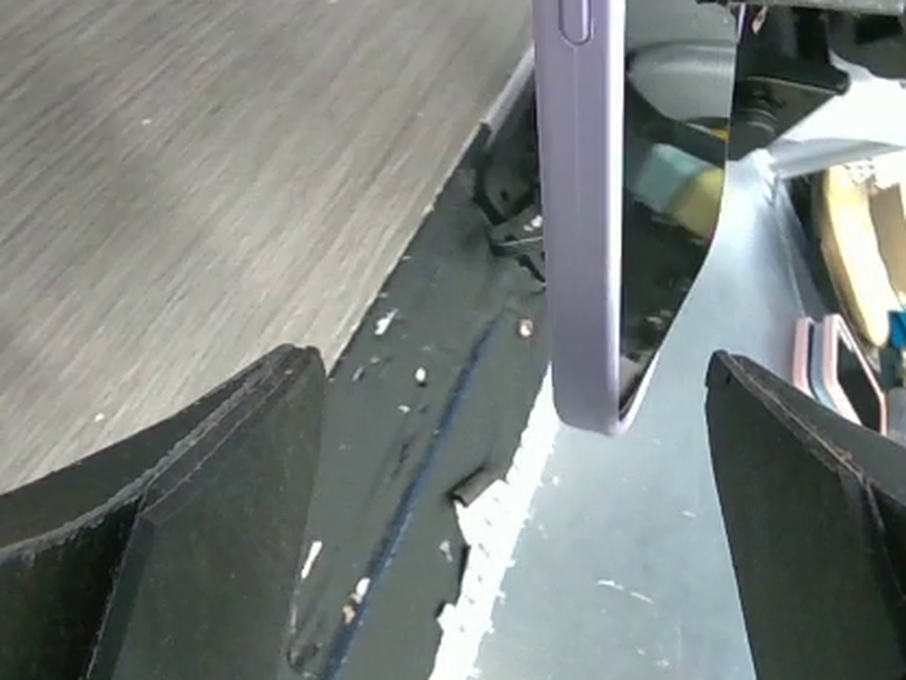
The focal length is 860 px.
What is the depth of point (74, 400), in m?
0.235
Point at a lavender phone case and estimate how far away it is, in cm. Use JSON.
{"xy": [579, 127], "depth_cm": 10.8}
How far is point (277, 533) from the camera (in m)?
0.120
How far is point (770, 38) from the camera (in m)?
0.383
